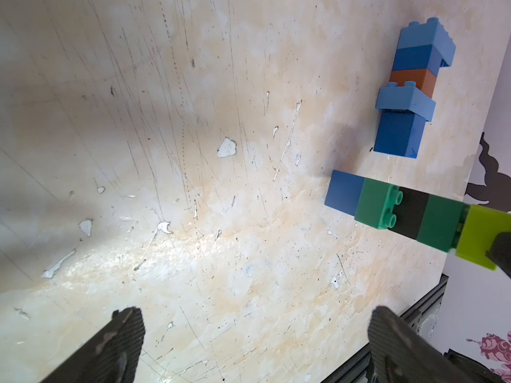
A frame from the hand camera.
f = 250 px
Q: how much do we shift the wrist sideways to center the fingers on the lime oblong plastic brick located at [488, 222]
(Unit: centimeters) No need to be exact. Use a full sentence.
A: In the left-right direction, the lime oblong plastic brick located at [488, 222] is displaced from the claw by 13 centimeters to the right.
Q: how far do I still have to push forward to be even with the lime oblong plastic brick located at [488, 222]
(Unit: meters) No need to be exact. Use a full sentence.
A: Moving straight along its axis, the tool tip reaches the level of the lime oblong plastic brick located at [488, 222] after 0.05 meters.
